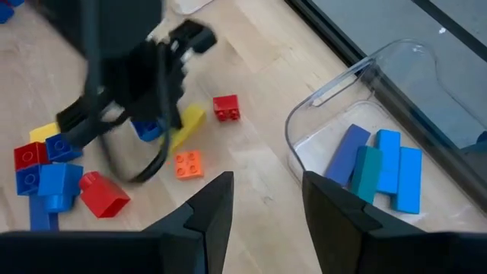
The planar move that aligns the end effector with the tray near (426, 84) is 0.23 m to the right and 0.01 m up.
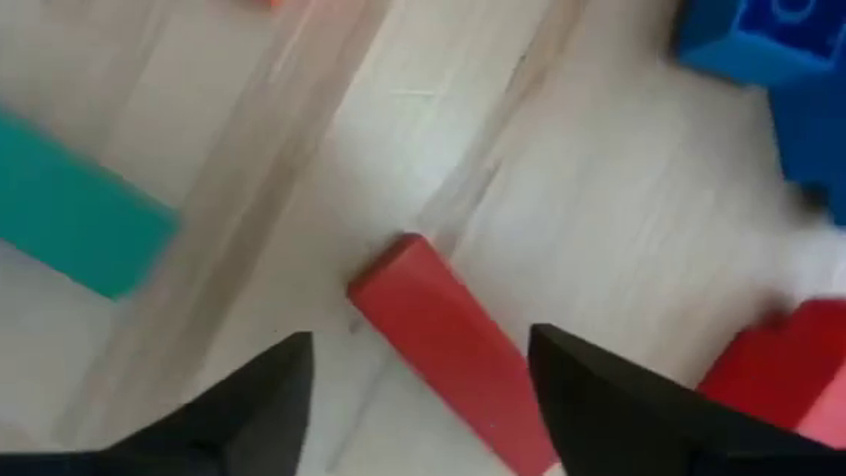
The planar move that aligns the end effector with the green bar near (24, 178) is 0.09 m to the left and 0.04 m up.
